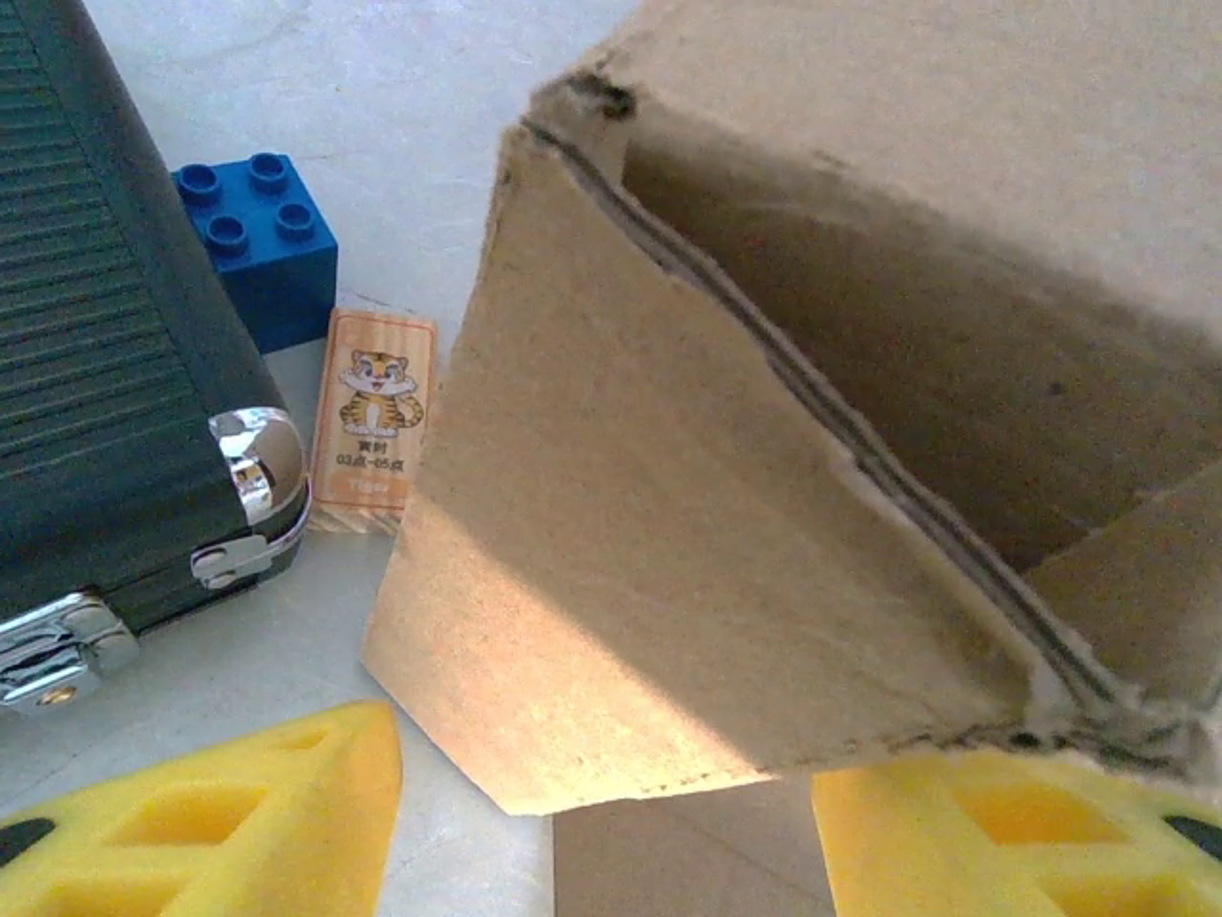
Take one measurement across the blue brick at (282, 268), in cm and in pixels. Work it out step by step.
Real size ~ 4.8 cm
Edge pixels: (230, 163), (317, 337)
Size in pixels = sqrt((317 - 230)**2 + (337 - 163)**2) = 195 px
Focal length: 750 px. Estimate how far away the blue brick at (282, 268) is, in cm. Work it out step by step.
Depth = focal length * real size / size in pixels = 750 * 4.8 / 195 = 18.5 cm
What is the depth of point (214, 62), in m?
0.246
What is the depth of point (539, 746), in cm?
12.6
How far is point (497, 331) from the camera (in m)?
0.065
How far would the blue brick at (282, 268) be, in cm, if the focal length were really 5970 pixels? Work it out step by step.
Depth = focal length * real size / size in pixels = 5970 * 4.8 / 195 = 147.0 cm
